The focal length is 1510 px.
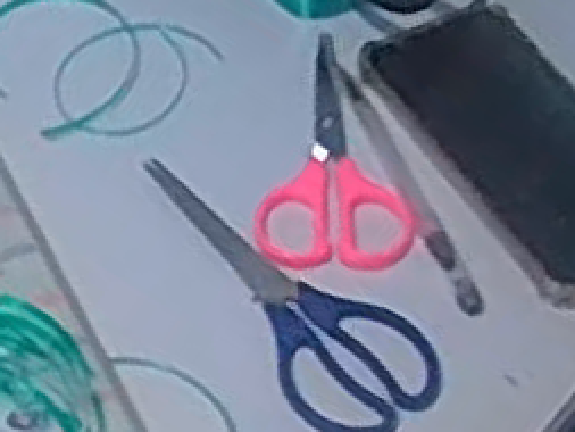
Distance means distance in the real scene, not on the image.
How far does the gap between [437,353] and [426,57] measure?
0.159 metres

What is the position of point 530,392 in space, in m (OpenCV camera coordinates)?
(0.099, 0.073, 0.628)

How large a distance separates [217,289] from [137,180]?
0.236 ft

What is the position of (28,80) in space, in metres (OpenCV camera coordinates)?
(-0.124, -0.065, 0.724)

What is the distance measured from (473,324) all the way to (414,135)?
10.5 centimetres

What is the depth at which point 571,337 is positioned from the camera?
0.645m

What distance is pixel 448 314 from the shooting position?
645 millimetres

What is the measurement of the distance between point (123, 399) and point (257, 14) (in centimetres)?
24.9

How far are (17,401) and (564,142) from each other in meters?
0.275

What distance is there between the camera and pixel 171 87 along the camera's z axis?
724 millimetres

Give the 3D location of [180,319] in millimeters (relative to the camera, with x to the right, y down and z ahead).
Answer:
(-45, 44, 636)

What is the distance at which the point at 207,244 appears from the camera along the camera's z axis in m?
0.665

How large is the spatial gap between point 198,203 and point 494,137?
0.137 meters

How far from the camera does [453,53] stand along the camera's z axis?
0.720 m

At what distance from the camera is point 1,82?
28.37 inches

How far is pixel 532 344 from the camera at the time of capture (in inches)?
25.25

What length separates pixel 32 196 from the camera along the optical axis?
2.191 feet

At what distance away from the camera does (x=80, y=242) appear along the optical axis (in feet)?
2.143
